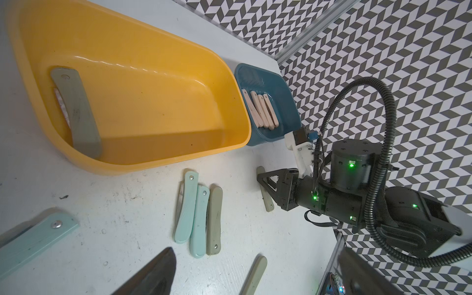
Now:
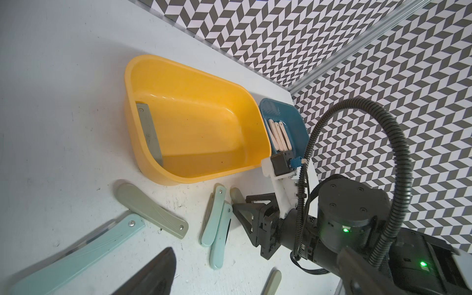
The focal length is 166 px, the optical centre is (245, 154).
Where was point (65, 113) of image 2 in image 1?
out of view
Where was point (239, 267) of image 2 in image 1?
[216, 257]
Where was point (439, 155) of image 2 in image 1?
[437, 123]
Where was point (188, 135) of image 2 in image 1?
[143, 111]
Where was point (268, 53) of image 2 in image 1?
[248, 10]
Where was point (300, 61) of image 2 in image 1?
[287, 22]
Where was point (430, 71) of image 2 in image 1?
[434, 26]
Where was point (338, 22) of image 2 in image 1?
out of view
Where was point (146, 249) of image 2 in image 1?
[85, 254]
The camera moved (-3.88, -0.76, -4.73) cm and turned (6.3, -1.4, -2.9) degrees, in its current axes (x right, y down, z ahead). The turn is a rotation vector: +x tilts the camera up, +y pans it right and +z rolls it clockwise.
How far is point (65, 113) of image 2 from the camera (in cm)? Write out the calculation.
Match in image 1: out of view, so can't triangulate
Depth by eye: about 19.1 cm
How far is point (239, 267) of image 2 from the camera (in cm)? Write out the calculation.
Match in image 1: (216, 257)
Lens distortion: small, but non-square pixels can throw off triangulation
Depth by eye: about 29.7 cm
